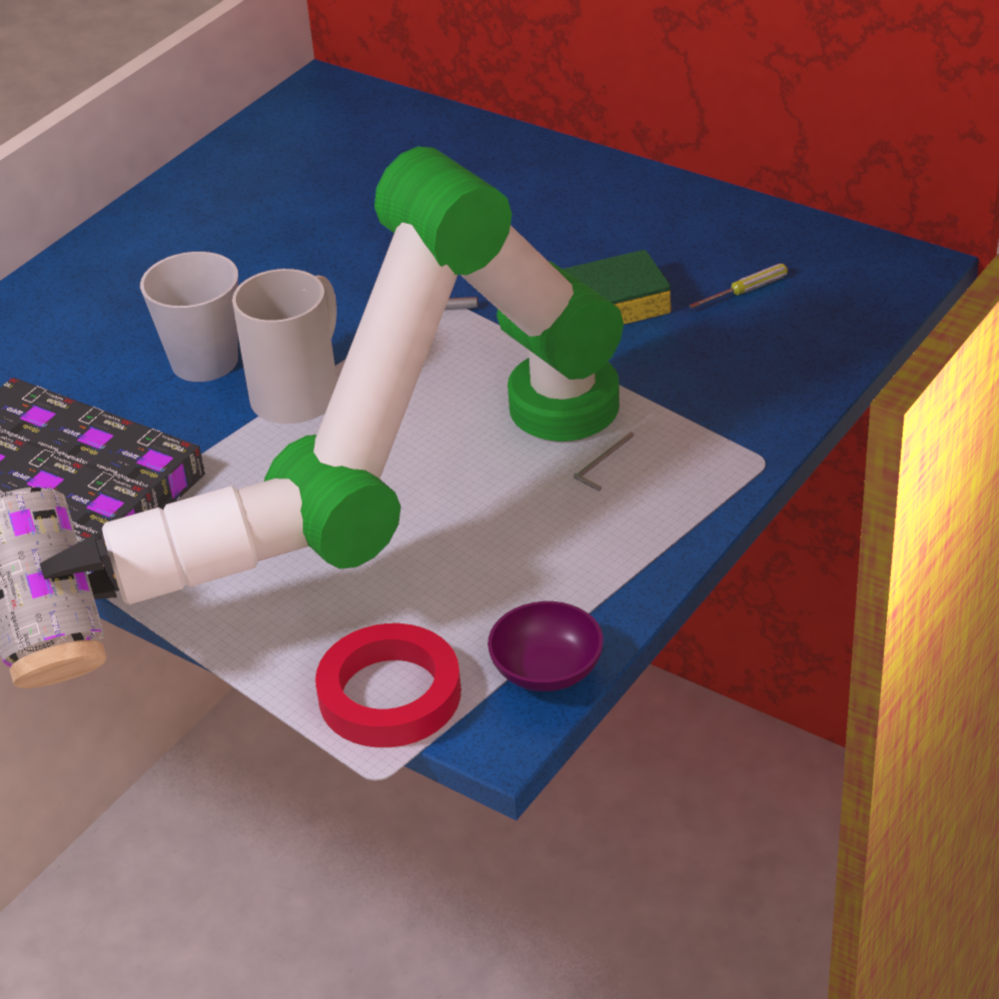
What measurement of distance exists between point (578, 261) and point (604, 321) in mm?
288

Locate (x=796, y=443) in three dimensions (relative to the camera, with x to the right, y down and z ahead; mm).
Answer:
(265, -50, 1850)

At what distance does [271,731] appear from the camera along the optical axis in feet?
8.79

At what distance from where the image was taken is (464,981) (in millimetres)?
2368

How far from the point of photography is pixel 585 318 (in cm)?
179.3

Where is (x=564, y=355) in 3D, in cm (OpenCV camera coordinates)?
(5.7, -12.5, 180.1)

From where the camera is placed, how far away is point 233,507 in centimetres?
161.7

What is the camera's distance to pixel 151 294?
1.95 metres

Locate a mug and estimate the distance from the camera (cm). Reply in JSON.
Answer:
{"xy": [287, 347], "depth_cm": 185.5}

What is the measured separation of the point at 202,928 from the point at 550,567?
0.92 metres

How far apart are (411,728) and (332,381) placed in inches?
17.35

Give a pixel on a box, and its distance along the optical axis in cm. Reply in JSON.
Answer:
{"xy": [90, 458], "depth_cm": 183.6}

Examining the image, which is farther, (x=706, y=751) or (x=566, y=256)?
(x=706, y=751)

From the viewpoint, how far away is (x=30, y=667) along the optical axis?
157.4cm

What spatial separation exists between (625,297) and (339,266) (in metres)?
0.31

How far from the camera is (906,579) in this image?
120.2 centimetres

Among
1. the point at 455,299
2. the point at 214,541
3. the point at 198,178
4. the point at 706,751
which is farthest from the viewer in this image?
the point at 706,751

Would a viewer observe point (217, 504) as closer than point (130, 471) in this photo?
Yes

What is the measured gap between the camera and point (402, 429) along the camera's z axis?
1.90 metres
